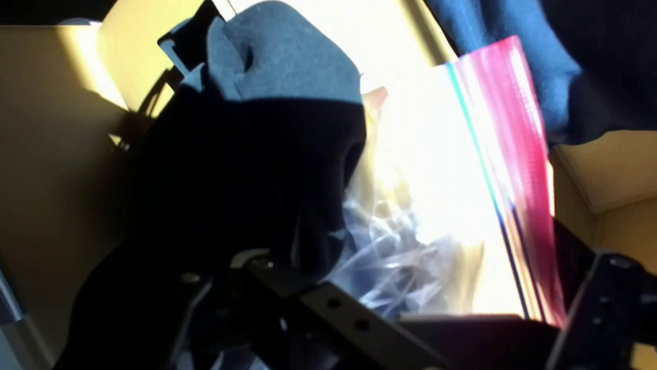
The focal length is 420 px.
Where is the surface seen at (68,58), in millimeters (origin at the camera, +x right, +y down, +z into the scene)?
(-402, -195, 656)

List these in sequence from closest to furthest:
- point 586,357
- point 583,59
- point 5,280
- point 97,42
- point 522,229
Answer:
point 586,357, point 522,229, point 583,59, point 5,280, point 97,42

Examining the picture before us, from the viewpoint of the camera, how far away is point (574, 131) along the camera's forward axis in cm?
31.4

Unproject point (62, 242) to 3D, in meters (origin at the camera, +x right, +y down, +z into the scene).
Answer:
(-0.361, 0.078, 0.576)

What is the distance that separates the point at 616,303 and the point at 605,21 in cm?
24.3

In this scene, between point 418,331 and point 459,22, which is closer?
point 418,331

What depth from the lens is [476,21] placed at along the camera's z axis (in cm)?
29.0

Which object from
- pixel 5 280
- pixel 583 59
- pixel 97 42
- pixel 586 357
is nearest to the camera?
pixel 586 357

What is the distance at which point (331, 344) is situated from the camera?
0.275 ft

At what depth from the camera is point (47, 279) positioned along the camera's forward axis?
551 mm

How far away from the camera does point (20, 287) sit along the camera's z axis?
0.524 meters

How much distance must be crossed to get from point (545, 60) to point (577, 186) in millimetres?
133

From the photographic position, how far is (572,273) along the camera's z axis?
129 millimetres

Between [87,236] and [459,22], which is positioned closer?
[459,22]

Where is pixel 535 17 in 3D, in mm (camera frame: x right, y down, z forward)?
(136, -110, 274)

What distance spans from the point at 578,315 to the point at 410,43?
217 millimetres

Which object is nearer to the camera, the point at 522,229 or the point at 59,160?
the point at 522,229

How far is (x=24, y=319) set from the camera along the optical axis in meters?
0.525

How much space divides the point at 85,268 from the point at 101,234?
2.10 inches

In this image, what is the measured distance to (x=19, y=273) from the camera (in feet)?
1.725

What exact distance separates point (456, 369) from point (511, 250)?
0.088m

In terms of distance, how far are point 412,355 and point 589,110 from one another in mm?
295

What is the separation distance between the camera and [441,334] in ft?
0.305
